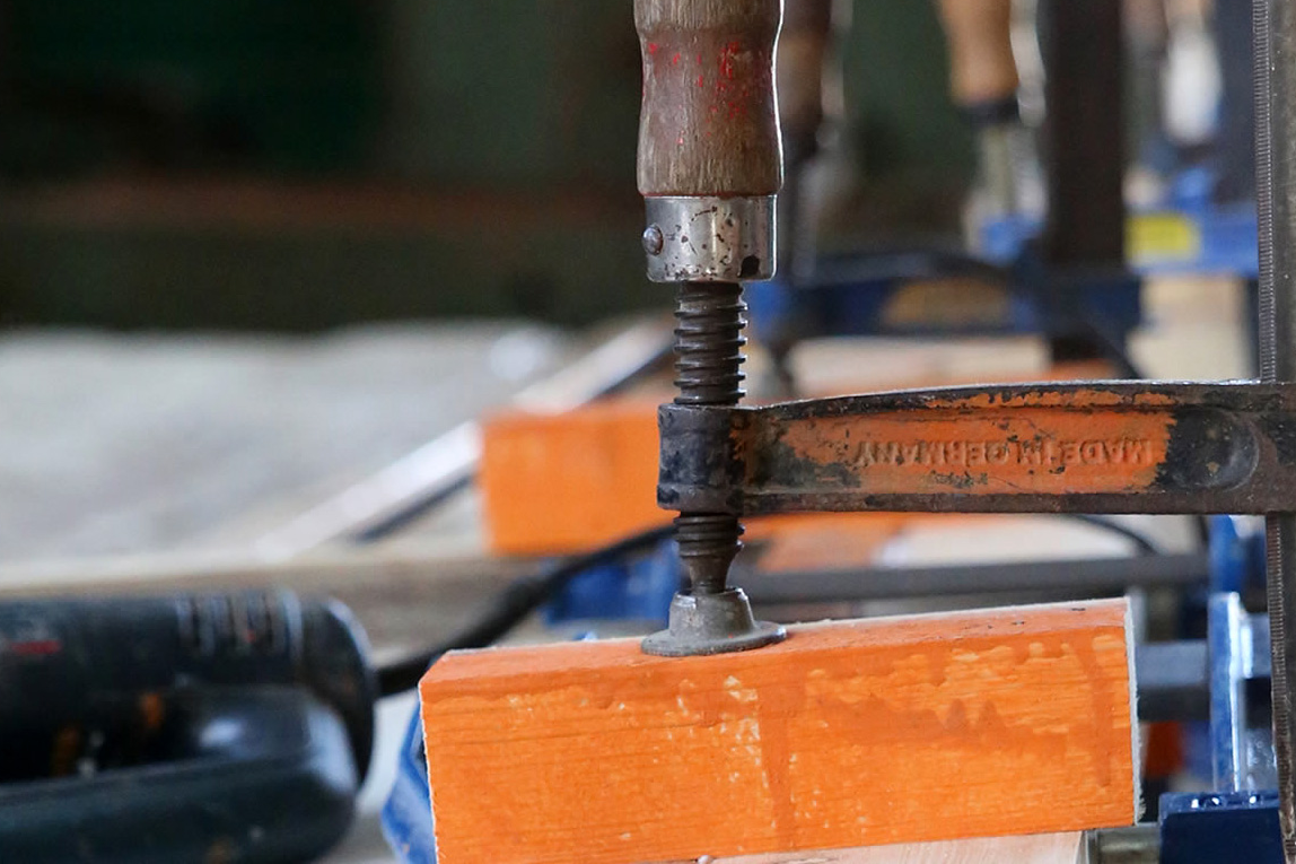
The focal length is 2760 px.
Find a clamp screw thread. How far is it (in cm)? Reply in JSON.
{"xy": [708, 385], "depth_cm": 55.6}
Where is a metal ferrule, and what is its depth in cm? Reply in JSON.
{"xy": [708, 238], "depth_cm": 55.0}
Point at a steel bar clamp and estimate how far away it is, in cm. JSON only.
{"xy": [1061, 453], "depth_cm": 53.7}
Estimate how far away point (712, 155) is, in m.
0.547
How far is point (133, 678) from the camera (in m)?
0.709
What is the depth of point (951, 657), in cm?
55.1
